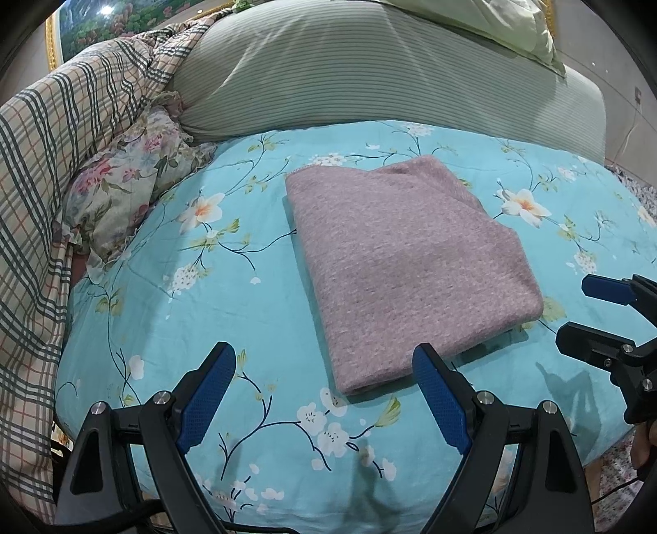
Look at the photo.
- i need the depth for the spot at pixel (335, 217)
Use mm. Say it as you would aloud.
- two hundred sixty-seven millimetres
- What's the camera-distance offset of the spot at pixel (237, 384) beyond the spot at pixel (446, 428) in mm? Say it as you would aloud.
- one hundred thirty-six millimetres
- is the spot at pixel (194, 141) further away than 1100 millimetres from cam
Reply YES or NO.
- NO
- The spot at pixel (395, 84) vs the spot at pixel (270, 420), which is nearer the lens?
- the spot at pixel (270, 420)
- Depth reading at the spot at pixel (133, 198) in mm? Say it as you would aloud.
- three hundred seventy-six millimetres
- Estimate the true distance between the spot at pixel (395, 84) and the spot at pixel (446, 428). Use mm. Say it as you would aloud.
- five hundred ninety-seven millimetres
